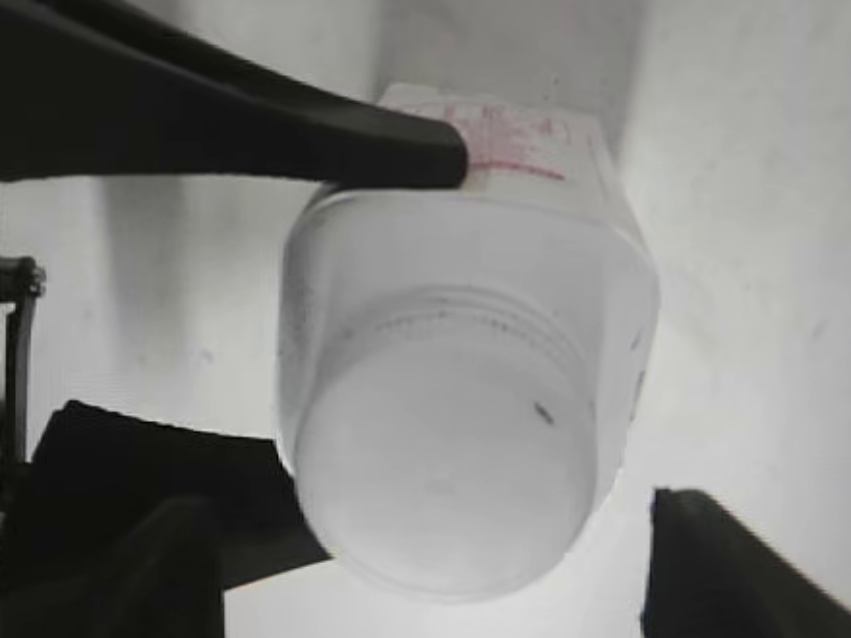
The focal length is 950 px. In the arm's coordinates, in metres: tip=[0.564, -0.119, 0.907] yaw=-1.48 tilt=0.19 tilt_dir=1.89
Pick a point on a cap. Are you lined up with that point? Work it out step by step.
Cap: pixel (443, 468)
Where the gripper would land: (440, 544)
Error right in the picture ≈ 0.001 m
Error up in the picture ≈ 0.012 m
Picture right, in the arm's axes = (cos(yaw), sin(yaw)) = (cos(-1.48), sin(-1.48)) = (0.091, -0.996)
Picture up, in the arm's axes = (-sin(yaw), cos(yaw)) = (0.996, 0.091)
Move = error right × picture right + error up × picture up = 0.001 × (0.091, -0.996) + 0.012 × (0.996, 0.091) = (0.012, 0.000) m
Goal = tip + move = (0.564, -0.119) + (0.012, 0.000) = (0.576, -0.119) m
Distance to move = √(0.012² + 0.000²) = 0.012 m
Lined up (within 0.02 m)? 0.012 < 0.02, so yes
